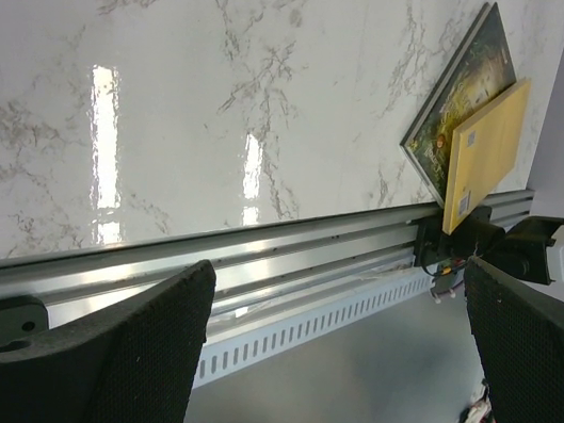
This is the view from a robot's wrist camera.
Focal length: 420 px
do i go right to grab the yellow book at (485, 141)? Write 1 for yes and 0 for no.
1
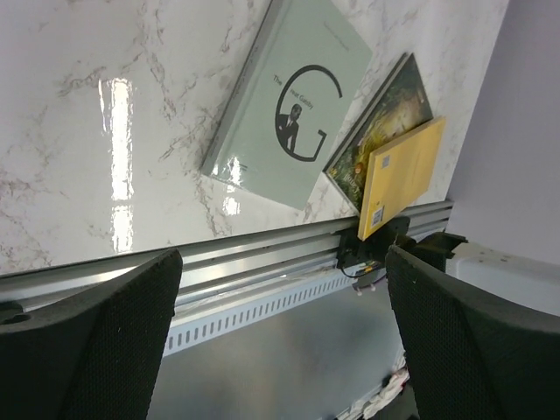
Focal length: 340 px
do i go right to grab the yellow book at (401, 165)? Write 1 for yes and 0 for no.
1
